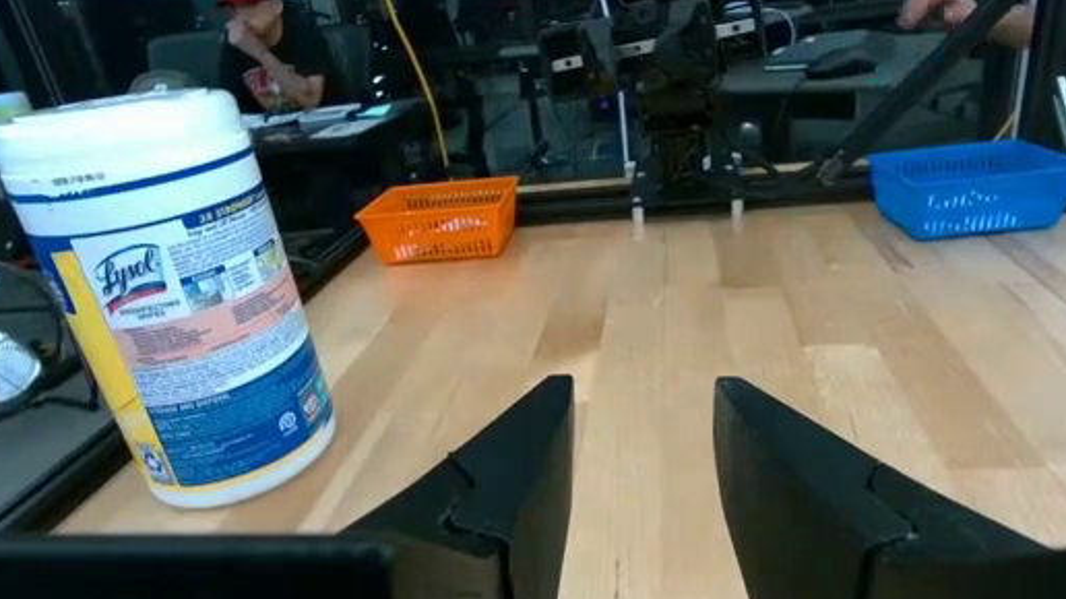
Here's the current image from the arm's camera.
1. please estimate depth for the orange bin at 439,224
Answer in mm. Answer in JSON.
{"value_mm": 678}
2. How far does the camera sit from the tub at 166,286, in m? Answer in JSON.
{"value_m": 0.317}
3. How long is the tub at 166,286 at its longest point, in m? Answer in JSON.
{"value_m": 0.213}
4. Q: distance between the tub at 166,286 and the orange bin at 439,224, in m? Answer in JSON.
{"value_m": 0.370}
